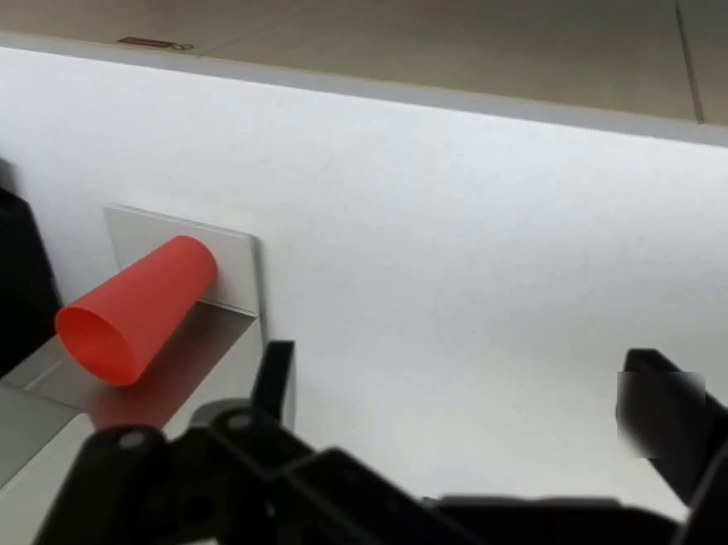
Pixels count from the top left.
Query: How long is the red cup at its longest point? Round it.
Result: 16 centimetres.
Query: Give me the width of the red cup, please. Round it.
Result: 8 centimetres.
